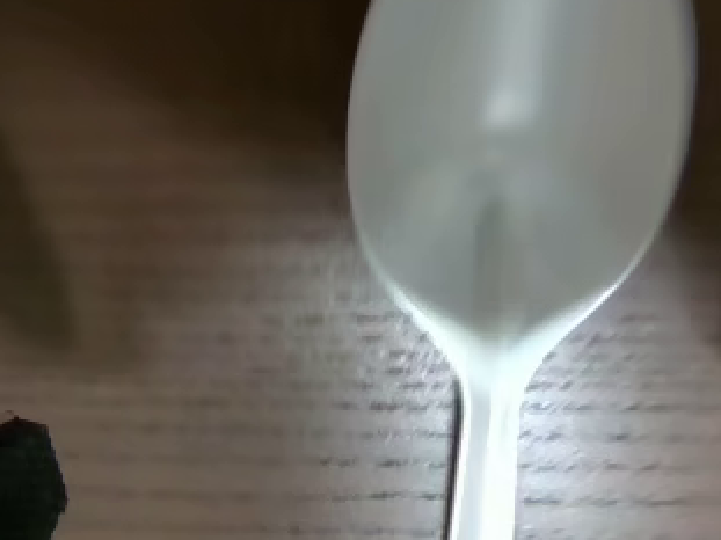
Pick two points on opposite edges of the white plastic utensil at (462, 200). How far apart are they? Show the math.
Real size ≈ 3.6 cm
Endpoints: (350, 182), (654, 232)
Size in the image = √((654 − 350)² + (232 − 182)²) = 308 px
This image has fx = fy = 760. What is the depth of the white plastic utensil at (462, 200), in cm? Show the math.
Distance from the camera = focal length × real size / size in the image = 760 × 3.6 / 308 = 8.9 cm
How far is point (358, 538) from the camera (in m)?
0.121
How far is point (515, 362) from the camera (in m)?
0.099
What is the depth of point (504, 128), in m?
0.082
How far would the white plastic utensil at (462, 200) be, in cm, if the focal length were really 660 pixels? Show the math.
Distance from the camera = focal length × real size / size in the image = 660 × 3.6 / 308 = 7.7 cm
